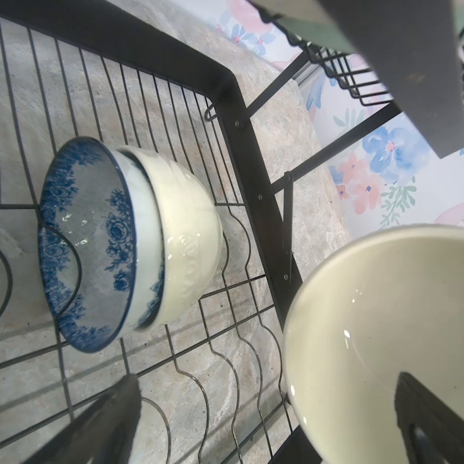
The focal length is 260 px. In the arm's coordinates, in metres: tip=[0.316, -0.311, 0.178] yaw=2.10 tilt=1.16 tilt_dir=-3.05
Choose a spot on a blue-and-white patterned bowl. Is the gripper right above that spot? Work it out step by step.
Blue-and-white patterned bowl: pixel (97, 203)
Where the gripper would land: (113, 395)
Error right in the picture ~ -0.055 m
Error up in the picture ~ 0.114 m
Picture right, in the arm's axes = (cos(yaw), sin(yaw)) = (cos(2.10), sin(2.10)) = (-0.505, 0.863)
Picture up, in the arm's axes = (-sin(yaw), cos(yaw)) = (-0.863, -0.505)
Move = error right * picture right + error up * picture up = -0.055 * (-0.505, 0.863) + 0.114 * (-0.863, -0.505) = (-0.071, -0.105) m
New position = tip + move = (0.316, -0.311) + (-0.071, -0.105) = (0.245, -0.416) m
Length of the move = sqrt((-0.071)**2 + (-0.105)**2) = 0.127 m
Lined up (within 0.02 m)? 0.127 >= 0.02, so no
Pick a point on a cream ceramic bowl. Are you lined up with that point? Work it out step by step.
Cream ceramic bowl: pixel (190, 219)
Where the gripper would land: (113, 395)
Error right in the picture ~ -0.018 m, after correcting for the viewing angle (in raw pixels, the point is right of the landing spot)
Error up in the picture ~ 0.080 m
Picture right, in the arm's axes = (cos(yaw), sin(yaw)) = (cos(2.10), sin(2.10)) = (-0.505, 0.863)
Picture up, in the arm's axes = (-sin(yaw), cos(yaw)) = (-0.863, -0.505)
Move = error right * picture right + error up * picture up = -0.018 * (-0.505, 0.863) + 0.080 * (-0.863, -0.505) = (-0.060, -0.056) m
New position = tip + move = (0.316, -0.311) + (-0.060, -0.056) = (0.256, -0.367) m
Length of the move = sqrt((-0.060)**2 + (-0.056)**2) = 0.082 m
Lined up (within 0.02 m)? 0.082 >= 0.02, so no
